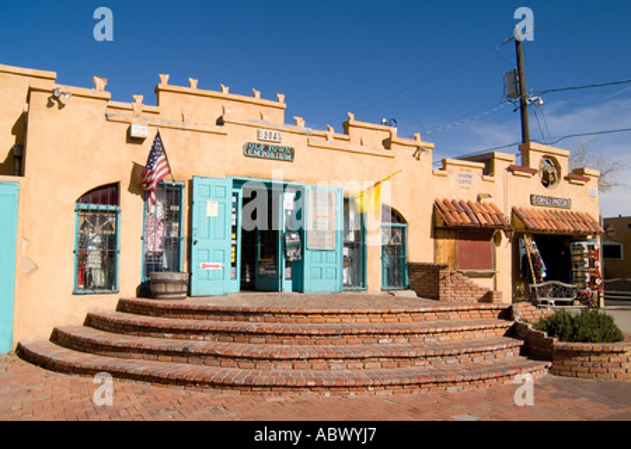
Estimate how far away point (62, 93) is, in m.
8.54
